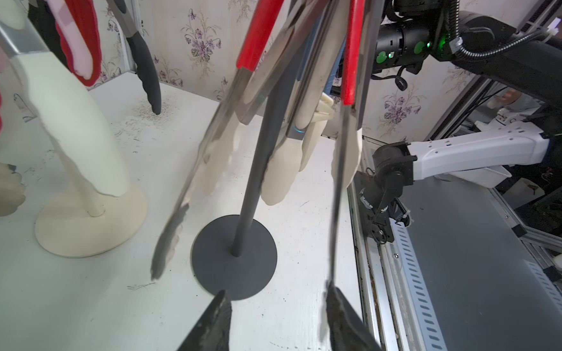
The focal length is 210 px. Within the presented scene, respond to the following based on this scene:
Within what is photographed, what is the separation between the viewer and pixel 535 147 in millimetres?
356

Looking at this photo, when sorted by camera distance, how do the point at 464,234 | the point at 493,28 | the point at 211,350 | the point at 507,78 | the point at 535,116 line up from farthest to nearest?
the point at 464,234, the point at 535,116, the point at 507,78, the point at 493,28, the point at 211,350

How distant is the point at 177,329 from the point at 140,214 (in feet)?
0.597

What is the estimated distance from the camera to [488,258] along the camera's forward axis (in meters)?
0.519

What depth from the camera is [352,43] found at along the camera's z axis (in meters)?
0.110

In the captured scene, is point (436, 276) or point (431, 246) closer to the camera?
point (436, 276)

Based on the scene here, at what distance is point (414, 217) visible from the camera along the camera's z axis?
21.53 inches

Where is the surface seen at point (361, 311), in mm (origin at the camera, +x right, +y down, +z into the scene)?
(134, 212, 356)

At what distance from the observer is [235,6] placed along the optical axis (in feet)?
1.985

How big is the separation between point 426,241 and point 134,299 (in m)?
0.575

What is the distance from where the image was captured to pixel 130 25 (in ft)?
0.723

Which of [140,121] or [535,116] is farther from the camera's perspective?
[140,121]

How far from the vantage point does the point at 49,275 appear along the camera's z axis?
0.275 meters

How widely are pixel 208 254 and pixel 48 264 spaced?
0.658ft

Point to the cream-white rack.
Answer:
(90, 220)

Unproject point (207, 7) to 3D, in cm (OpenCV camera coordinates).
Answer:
(-20.9, -44.8, 61.3)

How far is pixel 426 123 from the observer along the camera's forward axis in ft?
2.375

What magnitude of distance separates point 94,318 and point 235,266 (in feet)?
0.578
